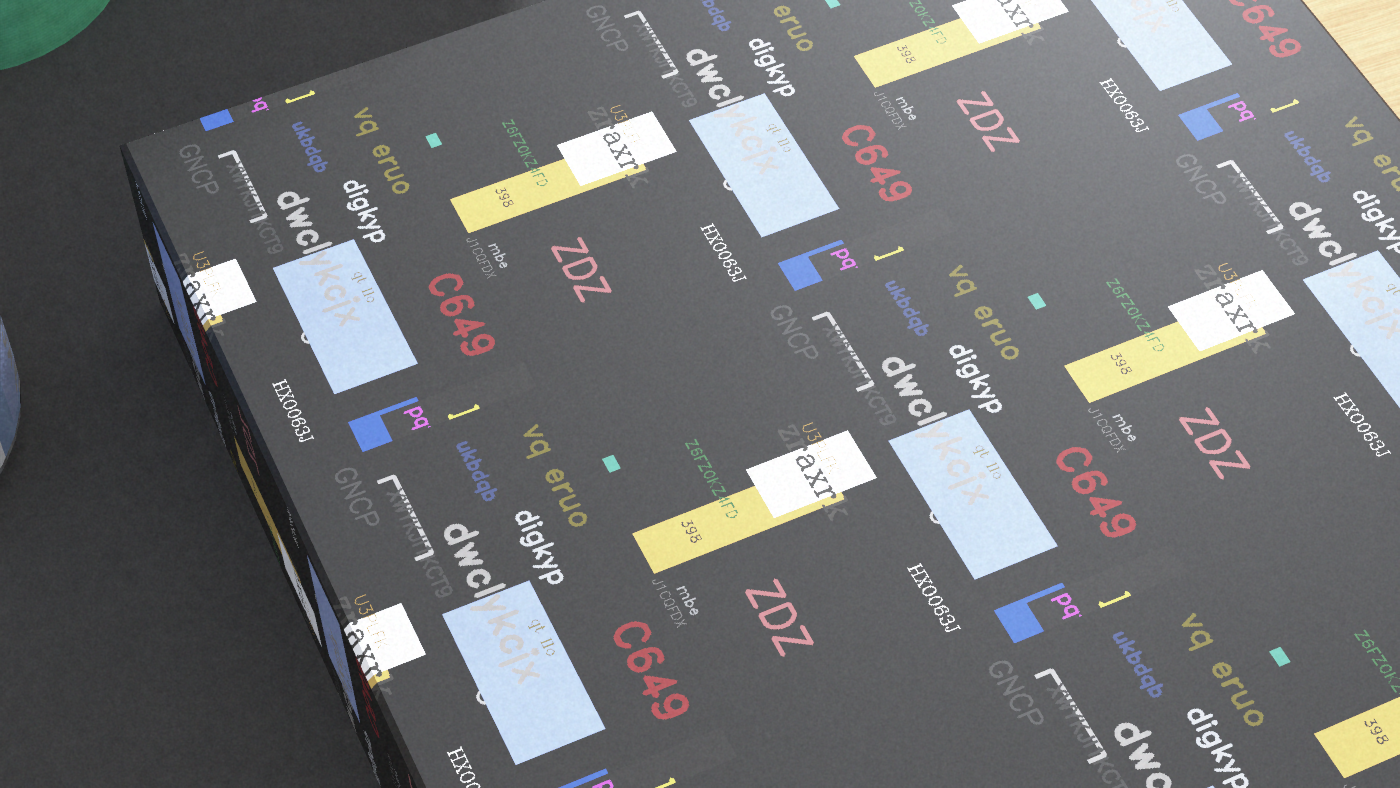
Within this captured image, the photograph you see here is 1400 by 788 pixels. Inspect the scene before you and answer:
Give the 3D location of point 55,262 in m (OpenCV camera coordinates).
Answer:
(-0.089, -0.018, 0.425)

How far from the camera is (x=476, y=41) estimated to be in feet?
1.322

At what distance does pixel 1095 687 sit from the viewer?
1.118 feet

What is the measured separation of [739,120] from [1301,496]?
0.088 meters

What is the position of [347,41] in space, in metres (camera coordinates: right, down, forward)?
(-0.052, -0.052, 0.450)

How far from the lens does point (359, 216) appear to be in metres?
0.385

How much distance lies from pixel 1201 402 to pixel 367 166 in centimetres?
10.9

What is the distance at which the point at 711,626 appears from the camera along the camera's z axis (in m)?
0.347

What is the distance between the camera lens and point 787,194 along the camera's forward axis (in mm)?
386

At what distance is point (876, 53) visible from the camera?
0.400 m

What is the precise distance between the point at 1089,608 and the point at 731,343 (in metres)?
0.056

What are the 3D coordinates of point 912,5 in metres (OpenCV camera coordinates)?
(0.028, -0.051, 0.405)

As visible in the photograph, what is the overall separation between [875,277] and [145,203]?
0.093 meters

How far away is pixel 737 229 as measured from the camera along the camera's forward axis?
382 mm

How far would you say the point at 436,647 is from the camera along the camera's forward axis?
34.6cm

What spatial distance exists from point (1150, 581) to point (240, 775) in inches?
4.46

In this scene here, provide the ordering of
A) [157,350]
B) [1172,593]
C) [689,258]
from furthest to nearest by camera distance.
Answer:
[157,350]
[689,258]
[1172,593]

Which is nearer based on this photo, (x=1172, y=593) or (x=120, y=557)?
(x=1172, y=593)

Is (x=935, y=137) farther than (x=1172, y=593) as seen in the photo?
Yes

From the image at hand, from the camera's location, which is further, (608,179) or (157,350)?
(157,350)

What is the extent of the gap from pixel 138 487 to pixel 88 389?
0.72 inches

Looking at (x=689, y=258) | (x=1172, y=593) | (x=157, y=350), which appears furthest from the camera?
(x=157, y=350)

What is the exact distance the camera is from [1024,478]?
0.358 metres
